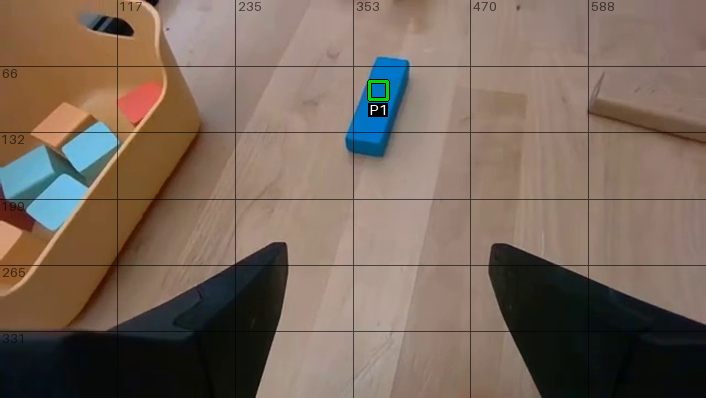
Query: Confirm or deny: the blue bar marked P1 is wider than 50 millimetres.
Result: No
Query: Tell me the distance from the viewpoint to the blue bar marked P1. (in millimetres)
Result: 241 millimetres
